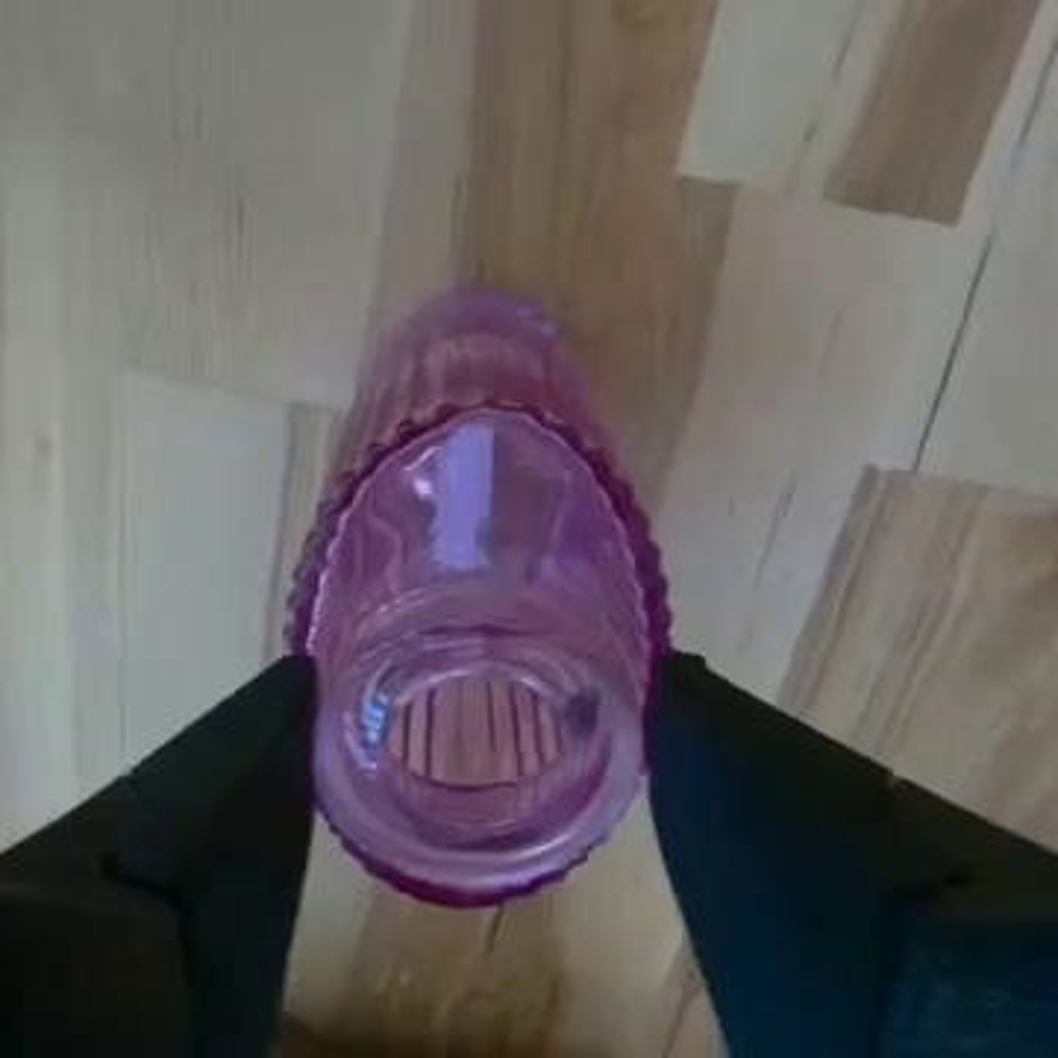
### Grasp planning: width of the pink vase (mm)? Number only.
46

